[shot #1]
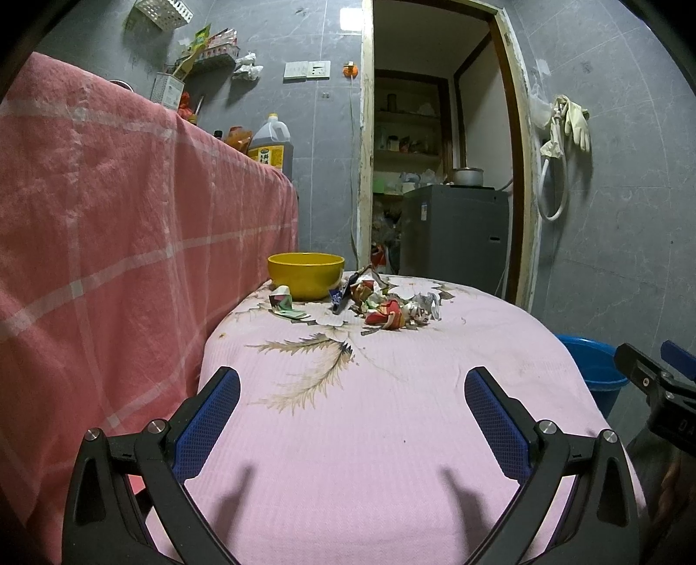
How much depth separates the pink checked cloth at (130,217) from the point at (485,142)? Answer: 127.6 cm
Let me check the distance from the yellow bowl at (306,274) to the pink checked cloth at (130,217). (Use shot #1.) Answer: 29.1 cm
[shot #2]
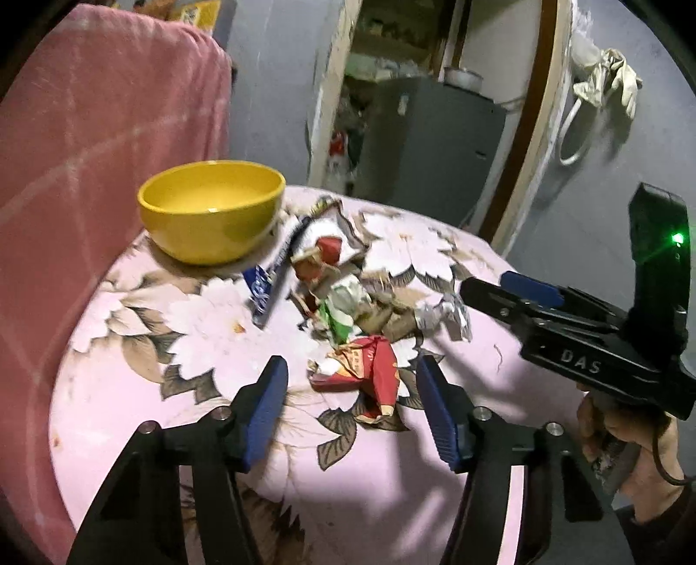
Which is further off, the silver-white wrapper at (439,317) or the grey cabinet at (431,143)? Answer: the grey cabinet
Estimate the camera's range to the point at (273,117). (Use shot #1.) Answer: 67.1 cm
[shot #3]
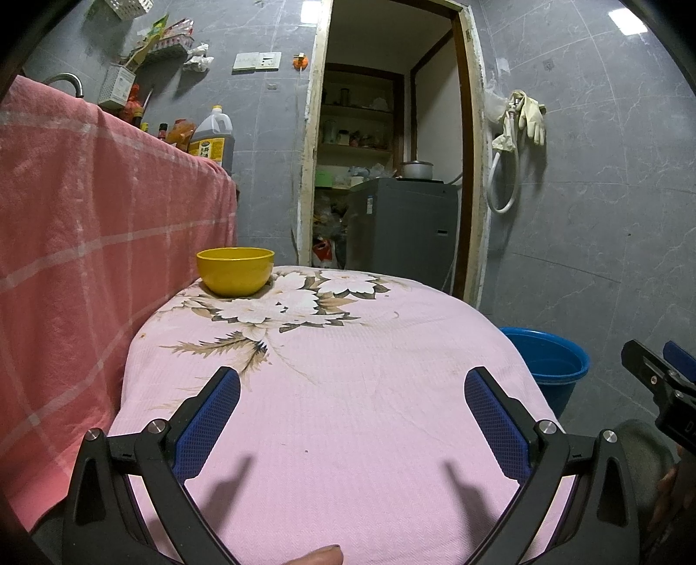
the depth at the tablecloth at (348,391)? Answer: 18.9 cm
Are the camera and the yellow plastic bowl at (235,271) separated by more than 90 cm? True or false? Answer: false
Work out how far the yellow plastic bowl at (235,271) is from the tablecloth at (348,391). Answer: 27.3 cm
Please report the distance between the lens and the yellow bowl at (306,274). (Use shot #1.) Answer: 41.4 cm
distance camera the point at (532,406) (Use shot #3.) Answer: 18.0 cm
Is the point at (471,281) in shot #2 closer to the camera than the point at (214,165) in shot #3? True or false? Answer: true
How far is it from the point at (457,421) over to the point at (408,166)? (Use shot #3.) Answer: 151.2 cm
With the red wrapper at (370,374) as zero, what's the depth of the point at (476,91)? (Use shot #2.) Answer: 75.3 cm
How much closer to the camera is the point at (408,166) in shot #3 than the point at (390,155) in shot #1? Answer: 59.0 cm
